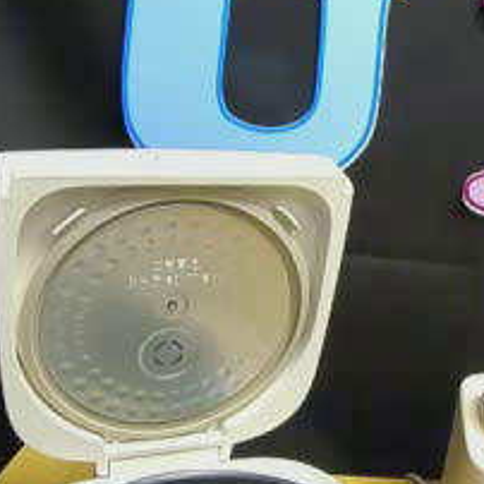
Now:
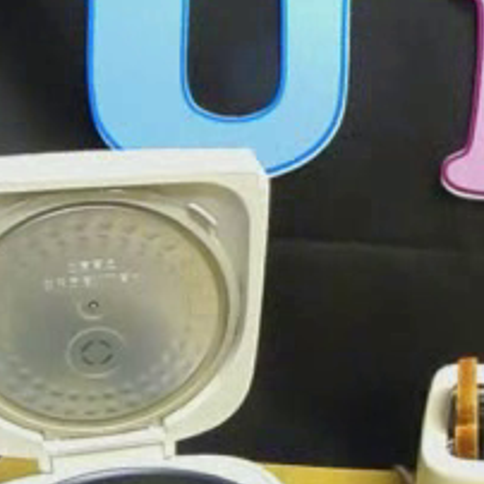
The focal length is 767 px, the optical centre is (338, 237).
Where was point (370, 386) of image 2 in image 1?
[374, 398]
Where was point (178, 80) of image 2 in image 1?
[213, 87]
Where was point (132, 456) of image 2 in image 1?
[192, 458]
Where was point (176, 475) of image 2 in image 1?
[239, 477]
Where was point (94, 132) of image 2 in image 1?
[126, 135]
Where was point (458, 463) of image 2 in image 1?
out of view
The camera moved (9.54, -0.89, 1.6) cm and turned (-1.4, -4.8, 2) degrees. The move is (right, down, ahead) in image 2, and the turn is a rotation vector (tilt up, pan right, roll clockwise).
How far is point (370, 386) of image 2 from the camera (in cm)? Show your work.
Same point in image 1: (374, 398)
Lens distortion: too large to triangulate
Estimated depth ≈ 84.3 cm
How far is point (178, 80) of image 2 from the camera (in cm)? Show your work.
Same point in image 1: (213, 87)
Lens distortion: too large to triangulate
Estimated depth ≈ 76.7 cm
